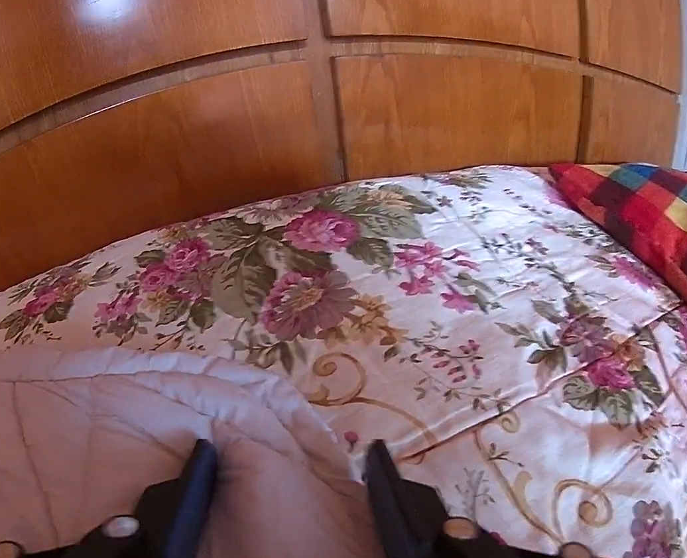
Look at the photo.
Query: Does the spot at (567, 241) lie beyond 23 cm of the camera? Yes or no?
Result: yes
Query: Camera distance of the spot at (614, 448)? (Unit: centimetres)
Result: roughly 14.6 cm
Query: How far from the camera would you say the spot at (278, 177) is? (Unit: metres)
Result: roughly 0.407 m
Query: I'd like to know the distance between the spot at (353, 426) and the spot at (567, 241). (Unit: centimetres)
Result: roughly 24.6 cm
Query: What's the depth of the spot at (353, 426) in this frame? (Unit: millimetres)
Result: roughly 175 mm
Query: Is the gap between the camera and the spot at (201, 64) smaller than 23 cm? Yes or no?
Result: no
